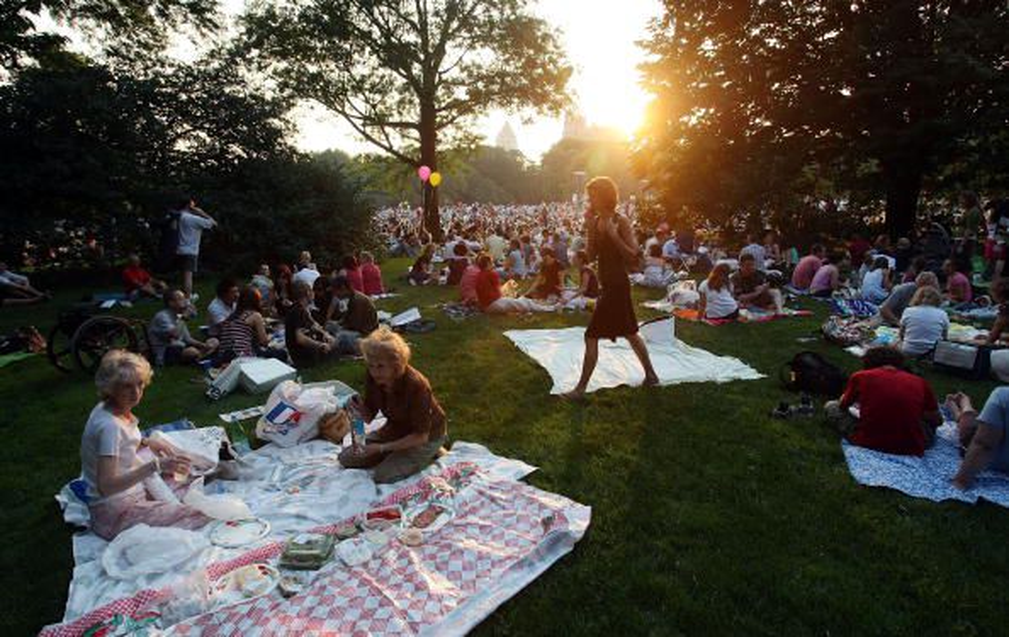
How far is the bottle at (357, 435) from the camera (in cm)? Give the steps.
Endpoints: (358, 417), (358, 453)
Physical size ≈ 29.7 cm
Size in the image = 453 − 417 = 36 px
Focal length ≈ 560 px
Depth = focal length × physical size / size in the image = 560 × 29.7 / 36 = 462.0 cm
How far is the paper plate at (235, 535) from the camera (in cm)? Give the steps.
Endpoints: (208, 537), (270, 530)
Physical size ≈ 41.2 cm
Size in the image = √((270 − 208)² + (537 − 530)²) = 62 px
Depth = focal length × physical size / size in the image = 560 × 41.2 / 62 = 372.1 cm
